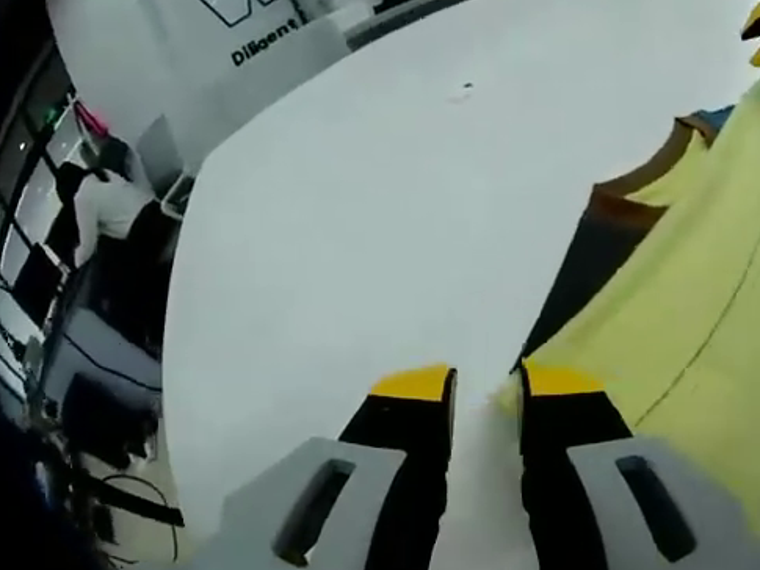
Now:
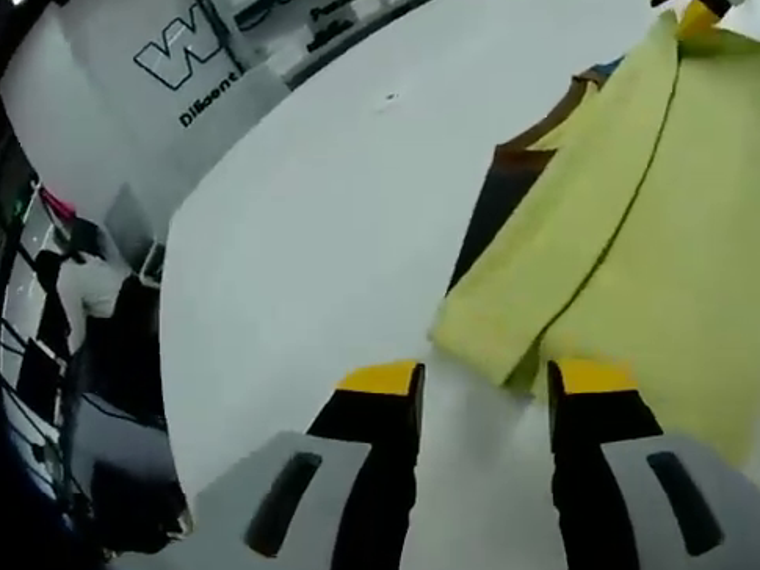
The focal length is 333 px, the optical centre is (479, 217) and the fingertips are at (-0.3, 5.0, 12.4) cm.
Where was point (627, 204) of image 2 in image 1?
[736, 285]
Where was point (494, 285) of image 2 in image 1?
[598, 351]
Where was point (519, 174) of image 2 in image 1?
[618, 224]
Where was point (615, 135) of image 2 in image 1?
[722, 208]
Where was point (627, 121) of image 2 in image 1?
[736, 186]
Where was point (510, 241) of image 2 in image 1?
[611, 304]
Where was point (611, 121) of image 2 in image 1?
[722, 184]
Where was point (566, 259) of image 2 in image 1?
[673, 335]
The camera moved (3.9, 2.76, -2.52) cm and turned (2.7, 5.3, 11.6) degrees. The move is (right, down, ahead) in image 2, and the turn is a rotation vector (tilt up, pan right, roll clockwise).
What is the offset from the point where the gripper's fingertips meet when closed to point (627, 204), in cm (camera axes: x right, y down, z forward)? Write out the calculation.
Match in image 1: (736, 285)
Lens distortion: too large to triangulate
Depth by eye ~ 16.2 cm
Right of the camera ~ 7.8 cm
Down from the camera ~ -0.7 cm
Offset = (right, down, depth) - fingertips = (7.8, -0.7, 16.2) - (-0.3, 5.0, 12.4) = (8.1, -5.7, 3.8) cm
Between the fingers? no
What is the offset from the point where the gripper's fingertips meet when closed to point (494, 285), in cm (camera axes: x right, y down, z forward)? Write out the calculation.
Match in image 1: (598, 351)
Lens distortion: too large to triangulate
Depth by eye ~ 16.1 cm
Right of the camera = (x - centre x) * depth / focal length = (494 - 479) * 16.1 / 333 = 0.7 cm
Down from the camera = (y - centre y) * depth / focal length = (285 - 217) * 16.1 / 333 = 3.3 cm
Offset = (right, down, depth) - fingertips = (0.7, 3.3, 16.1) - (-0.3, 5.0, 12.4) = (1.0, -1.7, 3.7) cm
Between the fingers? no
